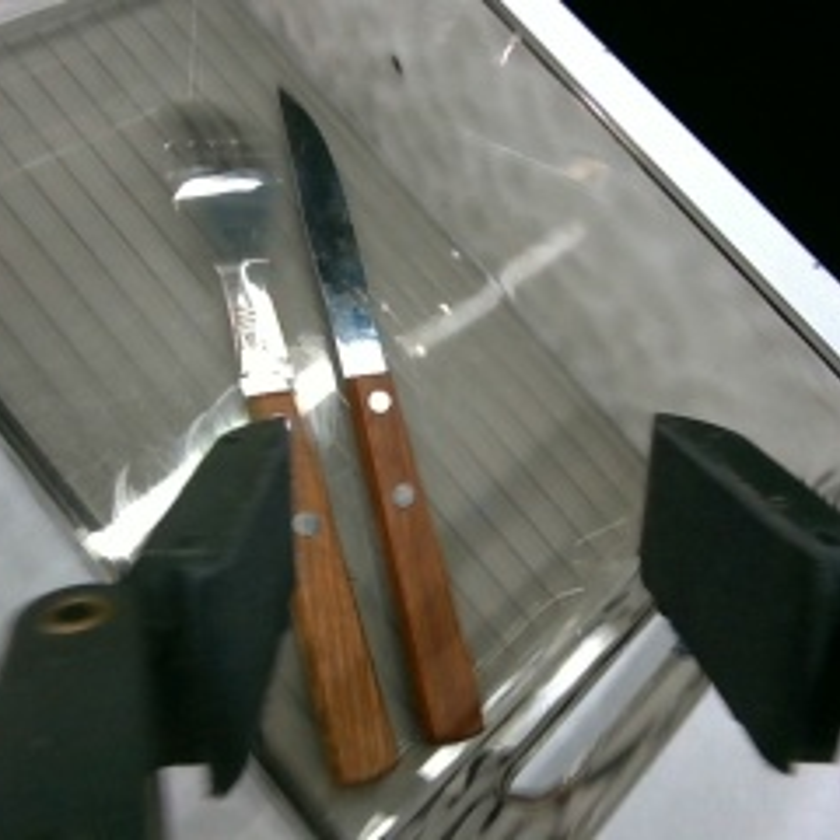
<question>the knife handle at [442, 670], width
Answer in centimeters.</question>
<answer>1.5 centimeters.</answer>
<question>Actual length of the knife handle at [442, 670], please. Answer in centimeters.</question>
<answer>10.0 centimeters.</answer>
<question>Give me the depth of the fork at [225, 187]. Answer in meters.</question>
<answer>0.238 meters.</answer>
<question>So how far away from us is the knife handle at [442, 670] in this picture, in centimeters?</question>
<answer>19.5 centimeters.</answer>
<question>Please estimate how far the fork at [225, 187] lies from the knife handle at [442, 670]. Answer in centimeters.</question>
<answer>15.8 centimeters.</answer>
